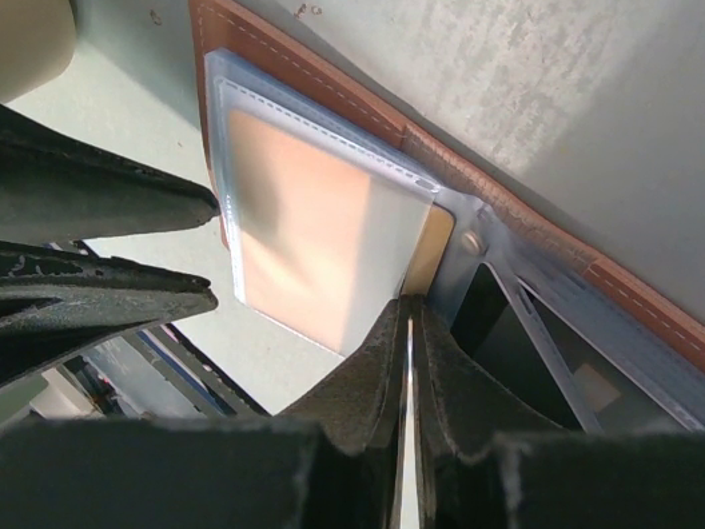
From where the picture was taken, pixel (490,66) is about 0.091 m away.
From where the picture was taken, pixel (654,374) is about 0.096 m away.
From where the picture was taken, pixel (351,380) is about 0.093 m away.
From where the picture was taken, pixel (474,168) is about 0.106 m away.
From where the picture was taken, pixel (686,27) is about 0.067 m away.
